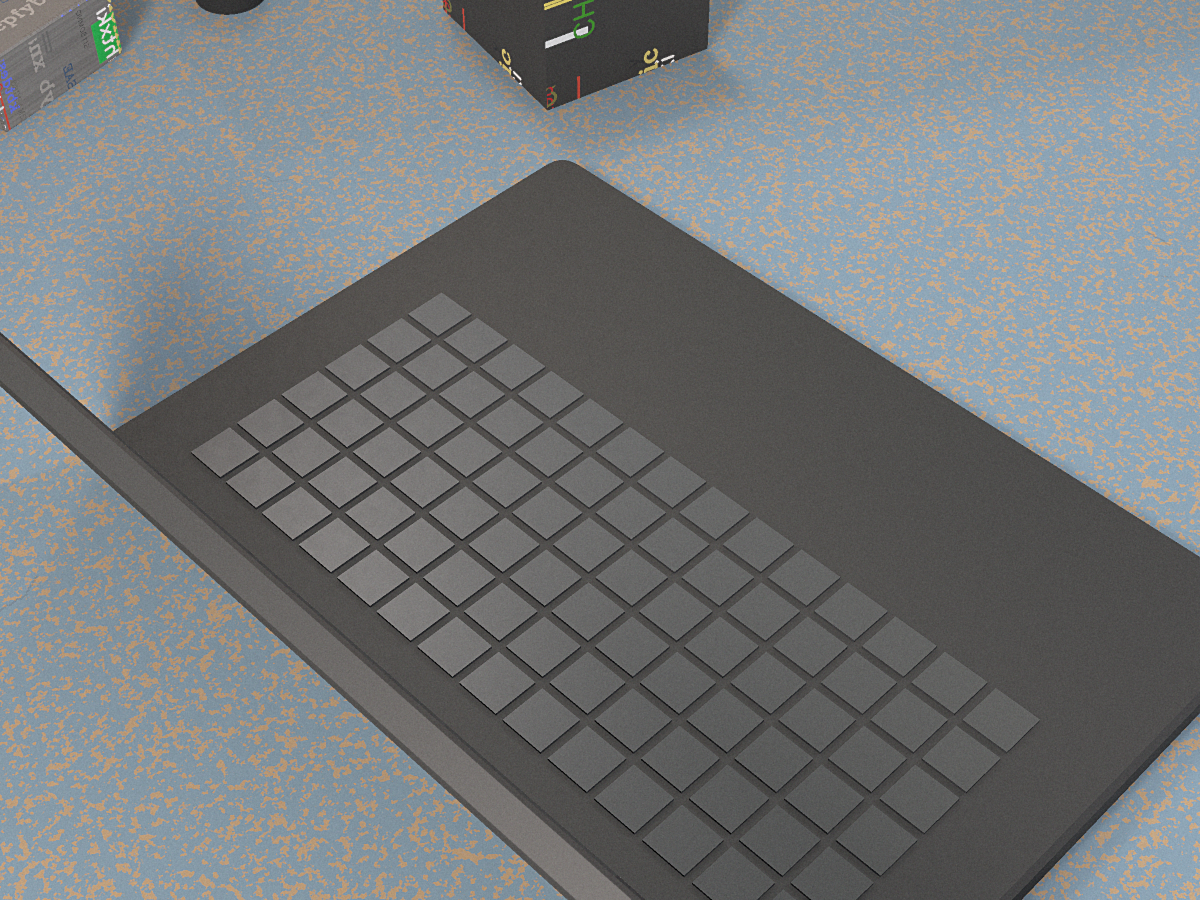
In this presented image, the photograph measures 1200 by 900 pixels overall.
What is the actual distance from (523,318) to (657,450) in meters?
0.080

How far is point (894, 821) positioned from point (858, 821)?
10 mm

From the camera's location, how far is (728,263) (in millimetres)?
692

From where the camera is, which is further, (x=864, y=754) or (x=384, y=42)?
(x=384, y=42)

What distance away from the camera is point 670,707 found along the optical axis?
0.556 meters

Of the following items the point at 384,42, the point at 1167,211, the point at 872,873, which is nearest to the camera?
the point at 872,873

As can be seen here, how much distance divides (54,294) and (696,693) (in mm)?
300

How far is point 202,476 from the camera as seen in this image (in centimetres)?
62.1

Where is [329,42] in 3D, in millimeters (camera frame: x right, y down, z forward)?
(-116, -174, 809)

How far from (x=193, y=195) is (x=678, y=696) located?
30.9 cm

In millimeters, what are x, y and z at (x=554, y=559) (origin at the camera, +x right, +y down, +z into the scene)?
(-14, 34, 594)

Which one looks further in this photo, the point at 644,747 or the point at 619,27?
the point at 619,27

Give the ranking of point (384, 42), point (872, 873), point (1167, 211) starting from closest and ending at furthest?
point (872, 873) < point (1167, 211) < point (384, 42)

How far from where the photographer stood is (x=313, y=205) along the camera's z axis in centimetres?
73.4

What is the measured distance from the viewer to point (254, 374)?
653 millimetres

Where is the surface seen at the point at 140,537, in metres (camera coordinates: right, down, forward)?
(-0.150, 0.029, 0.618)

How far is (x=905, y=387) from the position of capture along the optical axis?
64.8 cm

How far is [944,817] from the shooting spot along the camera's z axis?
531 millimetres

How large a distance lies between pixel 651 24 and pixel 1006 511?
27.9cm

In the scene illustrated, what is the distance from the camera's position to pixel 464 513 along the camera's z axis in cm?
60.8

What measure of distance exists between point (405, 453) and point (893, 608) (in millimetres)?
168

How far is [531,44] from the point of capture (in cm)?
76.2
